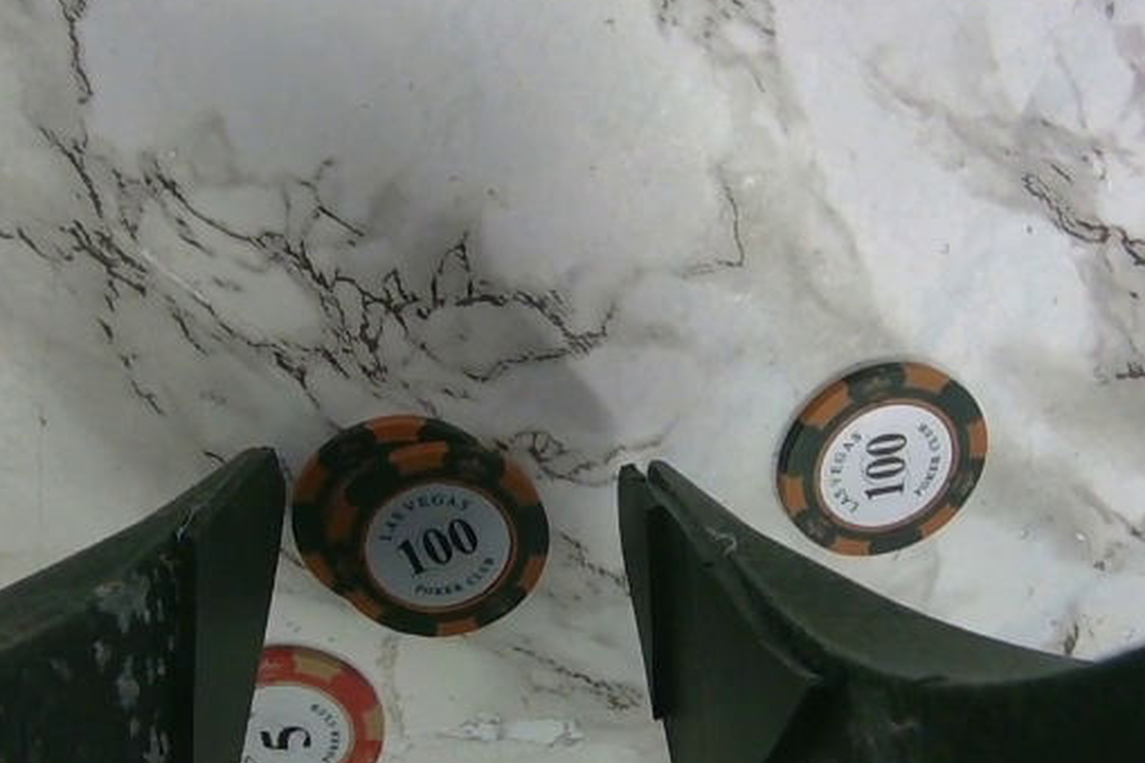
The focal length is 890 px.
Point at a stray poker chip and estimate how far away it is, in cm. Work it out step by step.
Location: (882, 453)
Edge pixels: (806, 534), (957, 383)
Apparent size = sqrt((957 - 806)^2 + (534 - 383)^2) = 214 px
Actual size ≈ 4.0 cm
Depth = focal length * actual size / apparent size = 890 * 4.0 / 214 = 16.6 cm
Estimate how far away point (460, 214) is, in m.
0.143
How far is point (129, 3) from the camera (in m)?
0.127
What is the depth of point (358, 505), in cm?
15.8
